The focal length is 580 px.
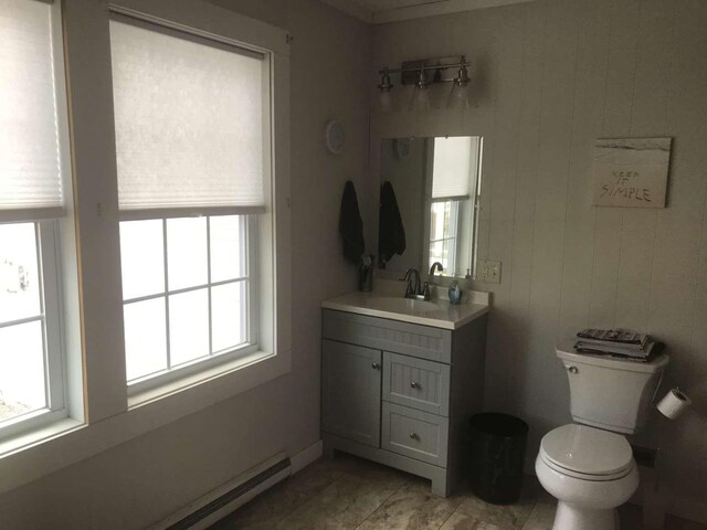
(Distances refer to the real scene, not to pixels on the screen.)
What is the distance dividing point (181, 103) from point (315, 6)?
3.22ft

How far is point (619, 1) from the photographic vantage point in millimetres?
2580

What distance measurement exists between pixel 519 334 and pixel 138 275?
1.87m

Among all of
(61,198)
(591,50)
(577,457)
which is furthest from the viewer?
(591,50)

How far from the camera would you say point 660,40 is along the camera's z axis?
2.51 m

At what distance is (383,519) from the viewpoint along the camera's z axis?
8.63 ft

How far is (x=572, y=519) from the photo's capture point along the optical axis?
231cm

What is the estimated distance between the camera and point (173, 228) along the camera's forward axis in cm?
231

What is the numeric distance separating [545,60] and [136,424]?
7.91 feet

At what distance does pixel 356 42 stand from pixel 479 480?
234 centimetres

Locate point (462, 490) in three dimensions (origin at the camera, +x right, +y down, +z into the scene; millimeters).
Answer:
(538, 1118, 2873)

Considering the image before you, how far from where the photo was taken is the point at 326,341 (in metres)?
3.10

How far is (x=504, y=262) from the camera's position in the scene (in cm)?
298

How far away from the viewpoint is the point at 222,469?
8.57ft

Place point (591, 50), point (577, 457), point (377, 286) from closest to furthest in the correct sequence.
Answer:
point (577, 457), point (591, 50), point (377, 286)

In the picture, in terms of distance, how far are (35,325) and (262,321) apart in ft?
3.47

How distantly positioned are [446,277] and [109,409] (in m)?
1.81

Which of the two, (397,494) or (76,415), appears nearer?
(76,415)

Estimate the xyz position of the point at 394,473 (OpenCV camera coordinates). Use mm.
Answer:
(216, 1088, 3035)

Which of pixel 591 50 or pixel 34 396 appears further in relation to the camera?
pixel 591 50

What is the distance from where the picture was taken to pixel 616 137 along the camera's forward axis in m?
2.64

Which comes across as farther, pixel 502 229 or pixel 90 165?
pixel 502 229

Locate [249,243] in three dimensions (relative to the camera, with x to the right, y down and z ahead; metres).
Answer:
(-0.48, -0.10, 2.68)
